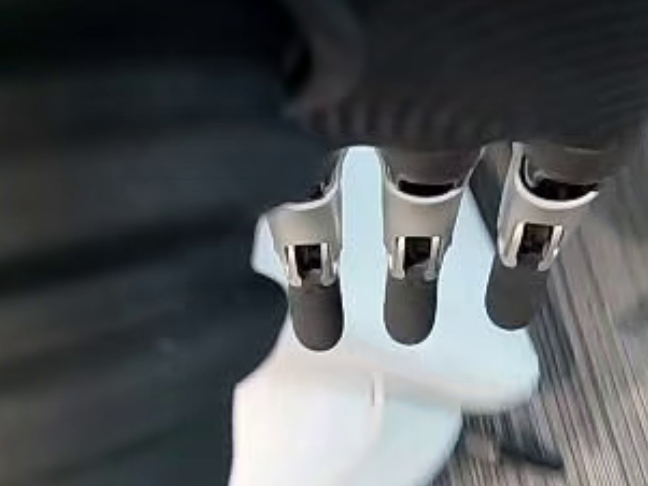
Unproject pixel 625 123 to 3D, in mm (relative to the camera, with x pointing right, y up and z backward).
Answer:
(37, 15, -82)

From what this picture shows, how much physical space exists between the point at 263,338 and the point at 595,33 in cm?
4.5

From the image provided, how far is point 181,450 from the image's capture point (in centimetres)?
6.3

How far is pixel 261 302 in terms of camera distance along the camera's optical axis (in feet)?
0.21

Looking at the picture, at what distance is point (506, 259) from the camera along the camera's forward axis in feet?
0.50

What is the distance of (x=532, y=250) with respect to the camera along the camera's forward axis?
14.8 cm

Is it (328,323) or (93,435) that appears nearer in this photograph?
(93,435)

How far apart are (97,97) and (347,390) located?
1.155ft

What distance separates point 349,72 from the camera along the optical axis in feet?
0.21

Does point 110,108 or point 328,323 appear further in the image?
point 328,323

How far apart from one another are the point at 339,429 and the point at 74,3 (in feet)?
1.27

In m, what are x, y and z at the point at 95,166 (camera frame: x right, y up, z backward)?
(-0.016, 0.005, -0.050)

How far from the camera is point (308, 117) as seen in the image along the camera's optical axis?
2.59 inches

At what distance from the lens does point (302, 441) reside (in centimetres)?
40.5

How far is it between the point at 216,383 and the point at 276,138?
2.4cm

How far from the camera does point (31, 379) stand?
2.05 inches

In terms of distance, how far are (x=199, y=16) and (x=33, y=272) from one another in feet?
0.07

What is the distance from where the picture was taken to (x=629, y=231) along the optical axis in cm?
62.4

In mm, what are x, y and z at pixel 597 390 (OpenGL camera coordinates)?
(264, -141, -597)

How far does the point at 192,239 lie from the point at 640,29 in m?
0.05
